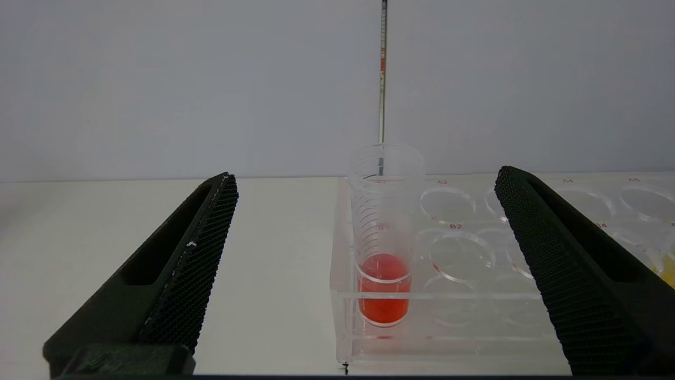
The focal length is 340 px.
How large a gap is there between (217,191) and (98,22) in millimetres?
233

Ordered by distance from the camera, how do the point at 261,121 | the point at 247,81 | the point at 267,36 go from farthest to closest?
the point at 261,121
the point at 247,81
the point at 267,36

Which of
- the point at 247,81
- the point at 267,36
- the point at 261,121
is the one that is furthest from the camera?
the point at 261,121

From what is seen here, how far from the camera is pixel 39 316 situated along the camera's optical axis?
232mm

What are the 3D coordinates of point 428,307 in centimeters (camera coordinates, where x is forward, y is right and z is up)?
(20.5, 5.3, -6.8)

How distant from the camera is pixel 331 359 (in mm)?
200

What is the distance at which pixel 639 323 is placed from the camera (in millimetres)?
65

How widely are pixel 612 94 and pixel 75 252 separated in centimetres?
44.9

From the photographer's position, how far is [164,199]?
0.321m

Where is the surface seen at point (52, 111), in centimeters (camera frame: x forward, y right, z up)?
(30.0, -25.3, 7.3)

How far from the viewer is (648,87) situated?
0.868ft

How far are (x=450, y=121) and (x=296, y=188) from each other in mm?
149

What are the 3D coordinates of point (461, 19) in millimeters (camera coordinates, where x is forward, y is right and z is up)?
(238, 84, 122)

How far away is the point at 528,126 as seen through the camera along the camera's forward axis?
0.290m

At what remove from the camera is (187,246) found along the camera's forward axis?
8.9 centimetres

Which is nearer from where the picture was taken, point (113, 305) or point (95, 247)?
point (113, 305)

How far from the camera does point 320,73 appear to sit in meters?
0.268

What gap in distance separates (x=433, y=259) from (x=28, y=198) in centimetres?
38.6

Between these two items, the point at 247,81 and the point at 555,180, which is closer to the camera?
the point at 247,81

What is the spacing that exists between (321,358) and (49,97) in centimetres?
31.0

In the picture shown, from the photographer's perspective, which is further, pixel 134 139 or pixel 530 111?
pixel 134 139

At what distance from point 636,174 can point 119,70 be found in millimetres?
457

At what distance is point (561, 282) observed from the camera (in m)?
0.088
